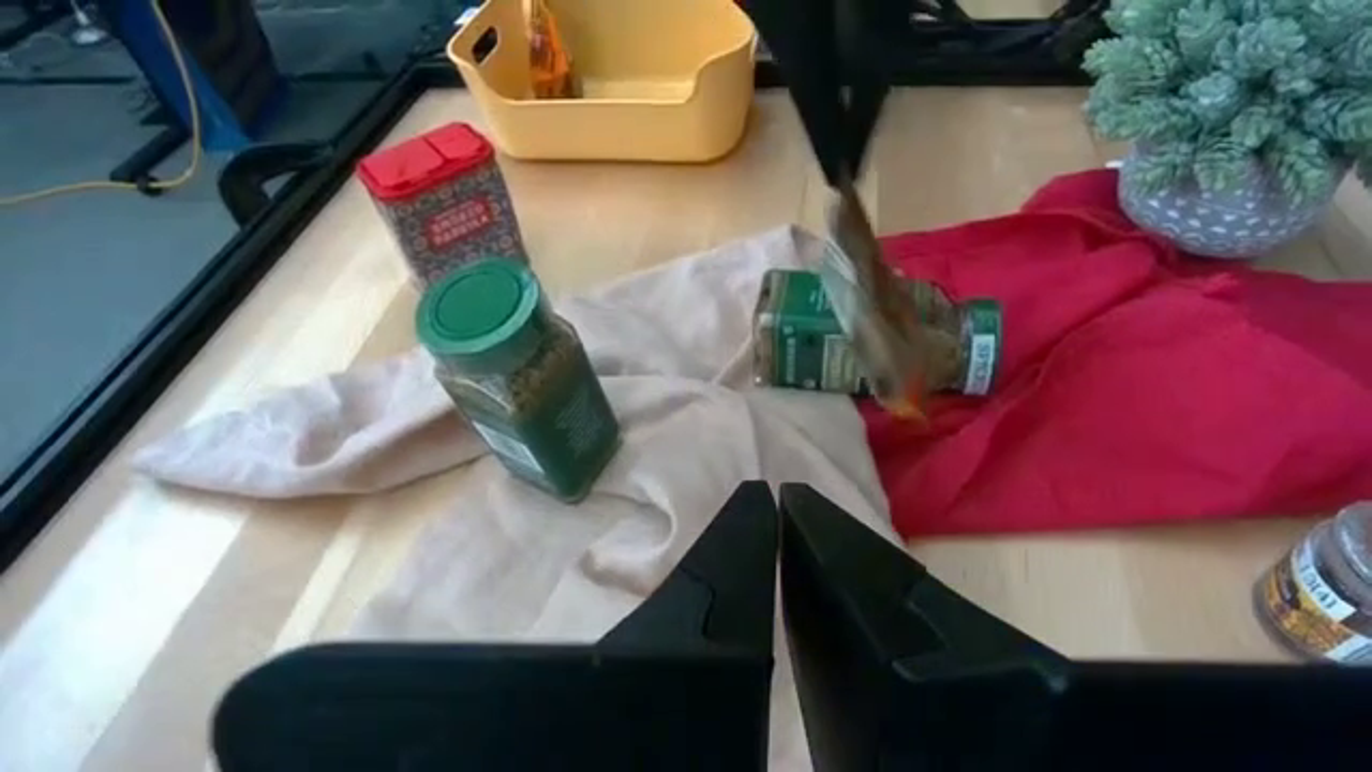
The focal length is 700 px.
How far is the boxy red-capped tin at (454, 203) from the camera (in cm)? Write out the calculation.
Physical size ~ 6.5 cm
Edge pixels: (390, 226), (504, 186)
Apparent size = sqrt((504 - 390)**2 + (226 - 186)**2) = 121 px
Distance from the camera = focal length * physical size / apparent size = 700 * 6.5 / 121 = 37.6 cm
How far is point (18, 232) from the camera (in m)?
2.265
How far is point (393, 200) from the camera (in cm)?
35.4
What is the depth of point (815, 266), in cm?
37.6
